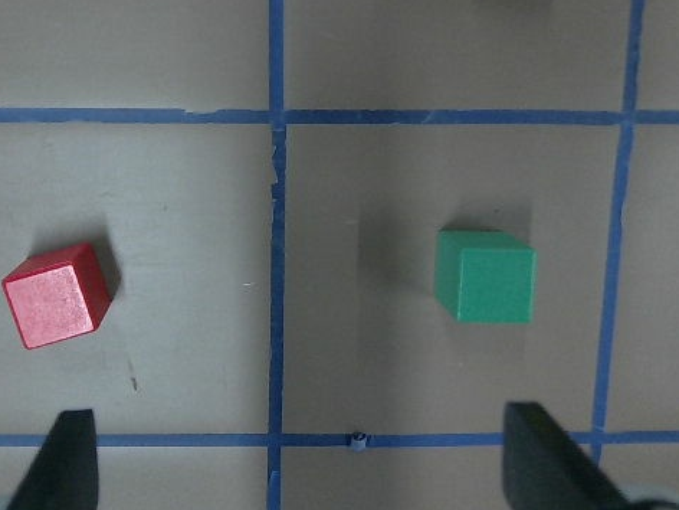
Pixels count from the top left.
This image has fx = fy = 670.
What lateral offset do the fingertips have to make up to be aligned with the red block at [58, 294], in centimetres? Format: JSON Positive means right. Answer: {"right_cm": -12.9}
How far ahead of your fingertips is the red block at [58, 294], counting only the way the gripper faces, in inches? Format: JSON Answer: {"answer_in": 9.9}
